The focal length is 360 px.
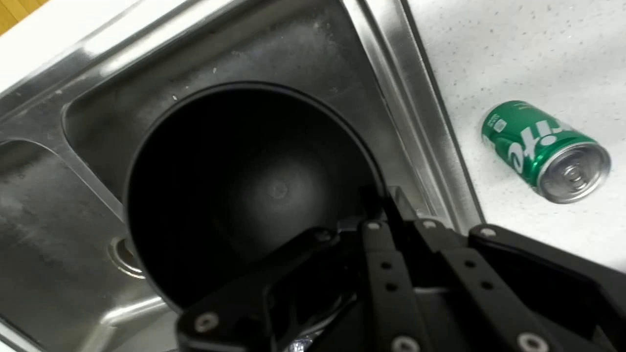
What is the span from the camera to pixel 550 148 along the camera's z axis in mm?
281

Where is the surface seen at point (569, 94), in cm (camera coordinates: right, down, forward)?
(24.5, -8.0, 34.6)

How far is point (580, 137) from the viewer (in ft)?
0.907

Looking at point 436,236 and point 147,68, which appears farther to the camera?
point 147,68

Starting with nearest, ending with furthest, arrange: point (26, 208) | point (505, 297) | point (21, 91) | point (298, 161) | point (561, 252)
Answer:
point (505, 297) < point (561, 252) < point (298, 161) < point (21, 91) < point (26, 208)

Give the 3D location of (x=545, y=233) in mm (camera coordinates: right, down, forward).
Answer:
(273, 68, 426)

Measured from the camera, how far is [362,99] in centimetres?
47.8

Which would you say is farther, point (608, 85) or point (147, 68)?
point (147, 68)

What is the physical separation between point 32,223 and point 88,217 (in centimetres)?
11.7

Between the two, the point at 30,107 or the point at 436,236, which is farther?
the point at 30,107

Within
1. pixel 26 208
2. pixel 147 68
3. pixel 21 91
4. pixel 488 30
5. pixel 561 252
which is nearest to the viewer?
pixel 561 252

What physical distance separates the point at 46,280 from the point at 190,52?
605 mm

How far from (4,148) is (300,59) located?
432mm

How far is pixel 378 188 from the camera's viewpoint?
0.517ft

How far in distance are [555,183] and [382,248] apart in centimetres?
24.2

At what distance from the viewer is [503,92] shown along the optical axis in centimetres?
35.0

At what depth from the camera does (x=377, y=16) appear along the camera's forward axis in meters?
0.317

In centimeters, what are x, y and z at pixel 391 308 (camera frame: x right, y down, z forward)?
(1.7, 3.0, 8.2)

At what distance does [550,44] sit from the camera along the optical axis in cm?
32.5

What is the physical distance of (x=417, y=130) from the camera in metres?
0.375

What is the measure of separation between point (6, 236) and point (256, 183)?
727 millimetres

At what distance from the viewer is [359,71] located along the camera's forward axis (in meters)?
0.458

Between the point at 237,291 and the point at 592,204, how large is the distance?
45.2 cm
